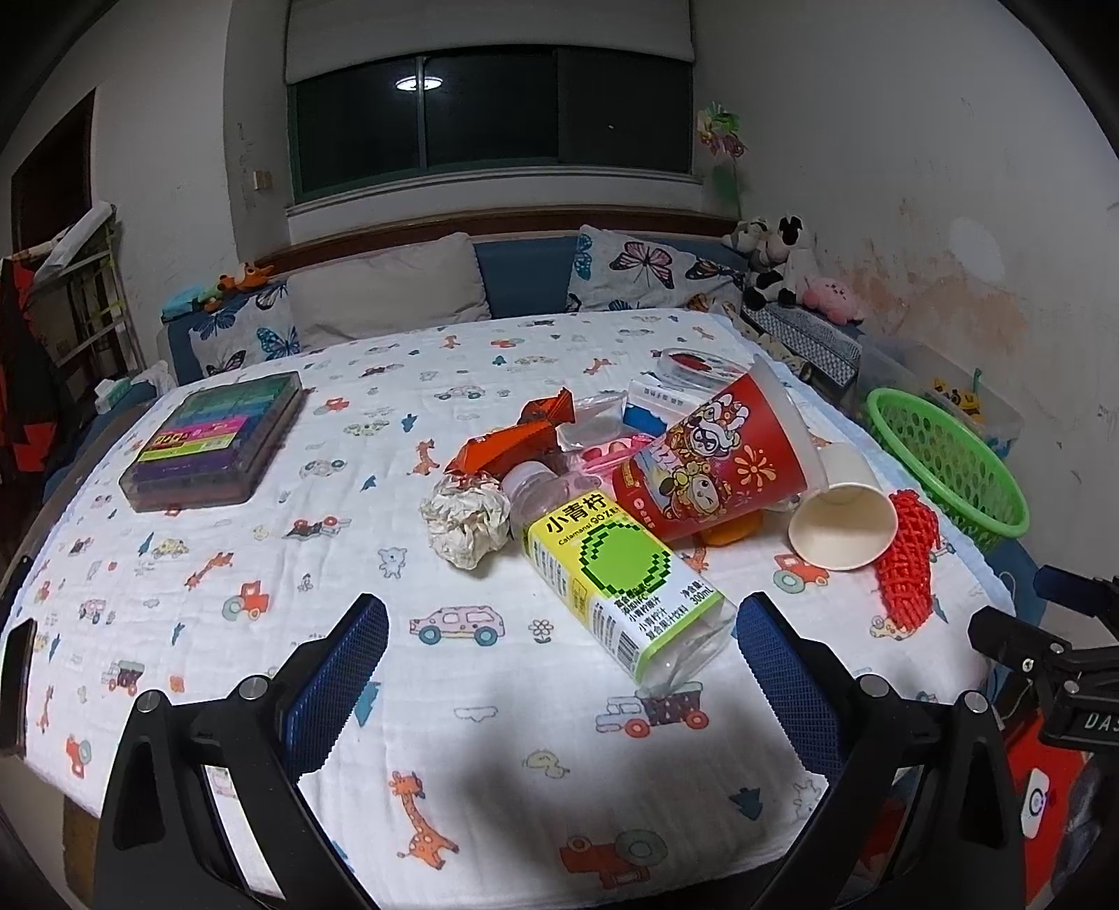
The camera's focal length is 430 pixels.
Q1. How wide is the crumpled paper ball, for grasping purposes?
A1. Approx. 2.2 in

Q2. How far back from the lens is the orange wrapper?
A2. Approx. 10.5 in

Q3. In three-dimensional space, how far apart are the white paper cup at [843, 519] and the table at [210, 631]?
A3. Approx. 17.4 in

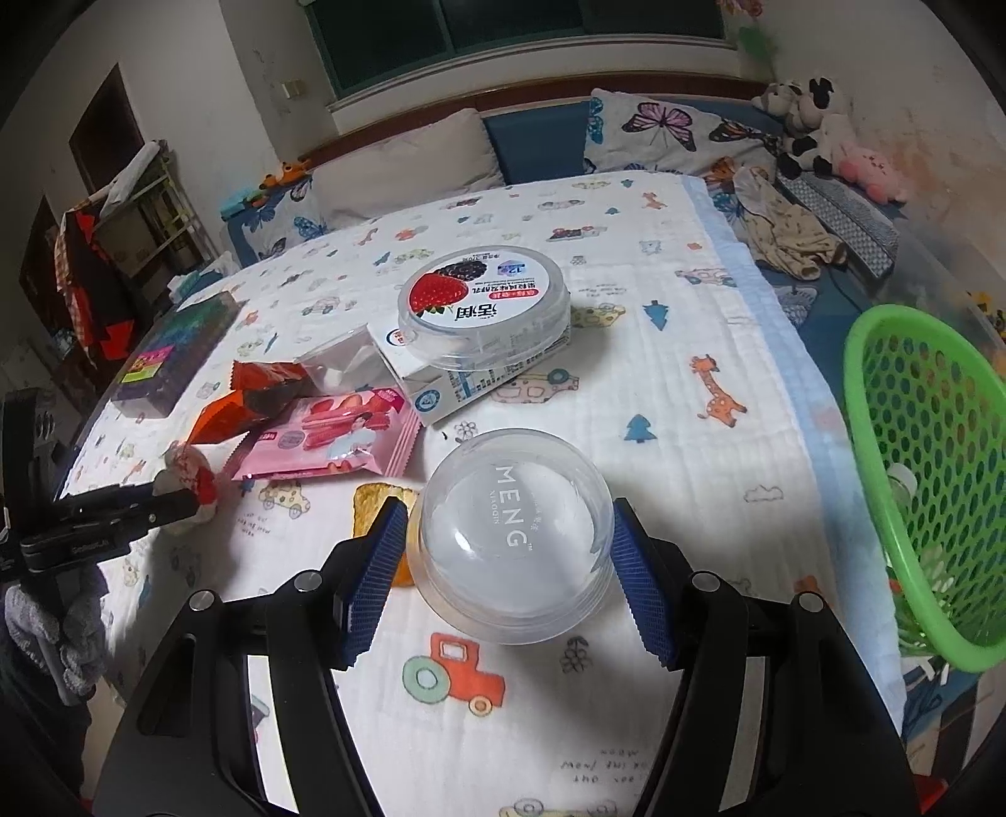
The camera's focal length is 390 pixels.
Q4. How wide is the yoghurt tub, for grasping purposes?
A4. Approx. 3.4 in

Q5. How far back from the lens is the yoghurt tub?
A5. Approx. 7.1 in

Q6. In three-dimensional space, how far apart are the yoghurt tub at [485, 308] and the paper at [189, 478]?
A6. Approx. 8.7 in

